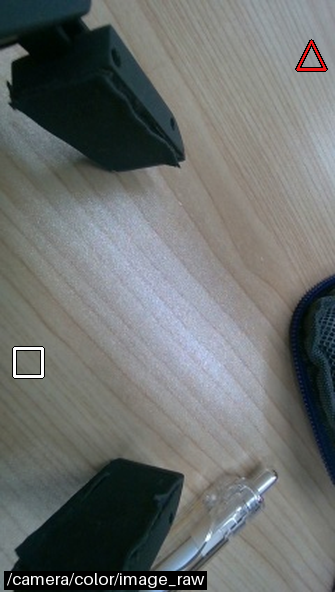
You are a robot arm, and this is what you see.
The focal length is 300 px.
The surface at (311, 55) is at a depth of 5.1 in.
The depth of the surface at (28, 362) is 3.4 in.
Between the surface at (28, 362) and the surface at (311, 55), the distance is 6.5 in.
